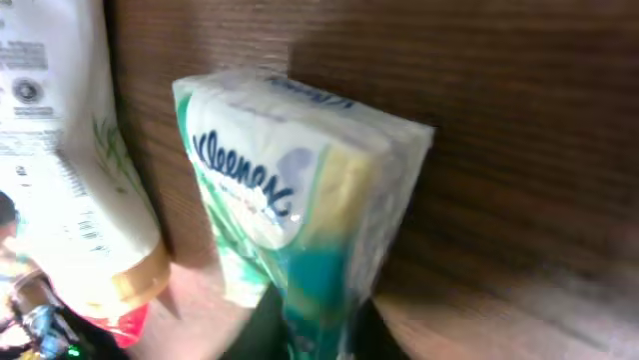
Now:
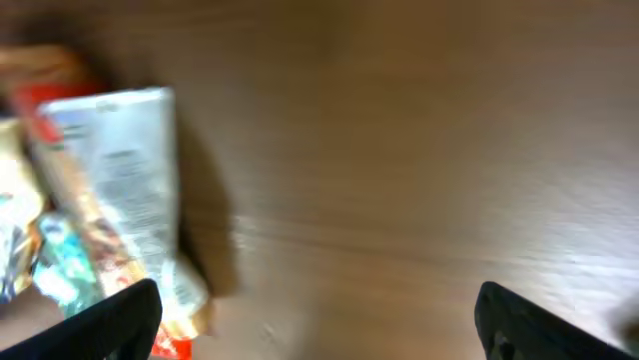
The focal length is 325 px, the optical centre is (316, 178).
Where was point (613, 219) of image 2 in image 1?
out of view
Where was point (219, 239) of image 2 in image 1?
[180, 152]
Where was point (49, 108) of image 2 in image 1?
out of view
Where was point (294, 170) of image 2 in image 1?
out of view
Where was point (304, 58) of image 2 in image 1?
out of view
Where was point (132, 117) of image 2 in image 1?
out of view
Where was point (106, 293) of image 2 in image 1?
[26, 203]
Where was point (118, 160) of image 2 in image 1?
out of view
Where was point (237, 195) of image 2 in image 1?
[209, 45]
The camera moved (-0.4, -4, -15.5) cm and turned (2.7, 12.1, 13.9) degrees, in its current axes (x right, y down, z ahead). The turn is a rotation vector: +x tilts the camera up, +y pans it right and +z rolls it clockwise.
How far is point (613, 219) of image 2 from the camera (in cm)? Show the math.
Match in image 1: out of view, so can't triangulate
Depth by eye ≈ 16.6 cm
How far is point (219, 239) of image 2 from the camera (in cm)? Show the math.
Match in image 1: (180, 152)
Lens distortion: small
With the camera's turn undone = (180, 152) rotated by (-2.7, -12.1, -13.9) degrees = (90, 212)
Disparity in x = 90 - 219 = -129 px
Pixels from centre = 90 - 316 = -226 px
Depth = (focal length · move right - pixels from centre · move ahead) / disparity = (325 · (-0.4) - (-226) · (-15.5)) / (-129) = (-130 - 3503) / (-129) = -3633 / (-129) = 28.2 cm
